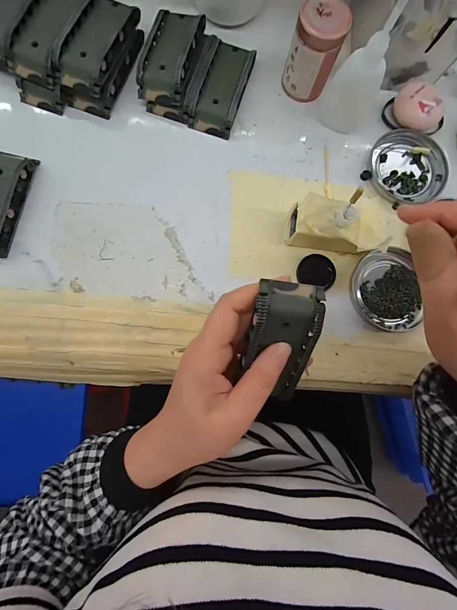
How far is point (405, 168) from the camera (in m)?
0.292
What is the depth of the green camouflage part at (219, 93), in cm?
28.9
